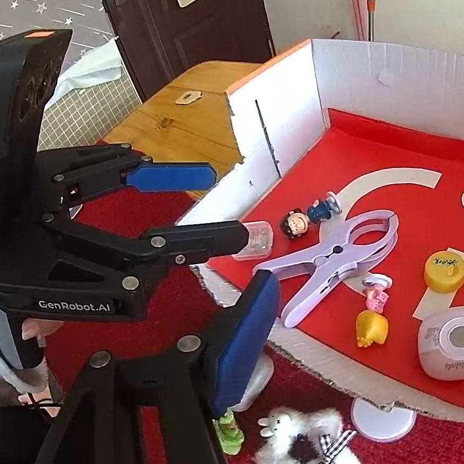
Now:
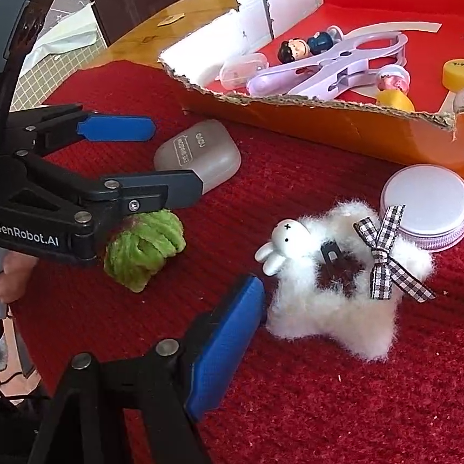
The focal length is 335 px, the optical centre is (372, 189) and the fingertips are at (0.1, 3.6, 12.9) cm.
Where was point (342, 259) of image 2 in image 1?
[307, 447]
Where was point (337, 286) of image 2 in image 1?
[297, 462]
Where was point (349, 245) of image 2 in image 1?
[313, 442]
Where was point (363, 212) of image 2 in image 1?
[331, 423]
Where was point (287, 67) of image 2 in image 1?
[285, 261]
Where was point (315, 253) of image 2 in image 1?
[293, 436]
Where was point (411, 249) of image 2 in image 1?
[348, 457]
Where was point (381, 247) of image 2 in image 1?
[329, 454]
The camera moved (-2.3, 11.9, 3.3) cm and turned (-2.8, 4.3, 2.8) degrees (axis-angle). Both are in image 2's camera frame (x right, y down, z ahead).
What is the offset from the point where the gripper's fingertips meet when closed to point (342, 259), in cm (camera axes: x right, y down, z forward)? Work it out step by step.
Match in image 1: (307, 447)
Lens distortion: too large to triangulate
Depth by eye ≈ 12.4 cm
Right of the camera = (x − centre x) × depth / focal length = (342 − 372) × 12.4 / 335 = -1.1 cm
Down from the camera = (y − centre y) × depth / focal length = (259 − 189) × 12.4 / 335 = 2.6 cm
Offset = (right, down, depth) − fingertips = (-1.1, 2.6, 12.4) − (0.1, 3.6, 12.9) = (-1.2, -1.0, -0.5) cm
Is that point where the fingertips would close? maybe
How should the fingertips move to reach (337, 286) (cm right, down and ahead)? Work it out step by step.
Match in image 1: (297, 462)
Lens distortion: too large to triangulate
Depth by eye ≈ 11.9 cm
Right of the camera ≈ -1.3 cm
Down from the camera ≈ 3.6 cm
Offset = (right, down, depth) − fingertips = (-1.3, 3.6, 11.9) − (0.1, 3.6, 12.9) = (-1.4, 0.0, -1.0) cm
Is that point where the fingertips would close? yes
